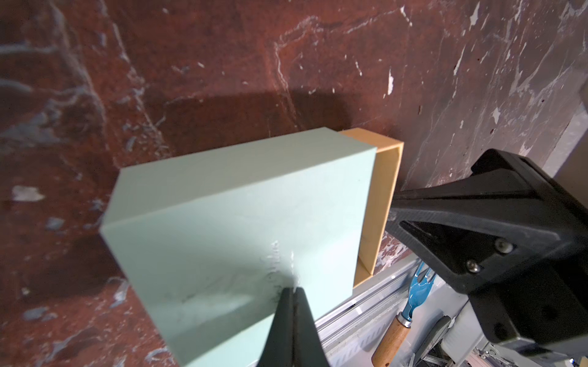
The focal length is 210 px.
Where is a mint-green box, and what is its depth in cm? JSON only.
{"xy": [223, 222], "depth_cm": 6.3}
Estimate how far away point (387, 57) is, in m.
0.116
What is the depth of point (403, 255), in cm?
24.2
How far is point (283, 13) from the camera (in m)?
0.081
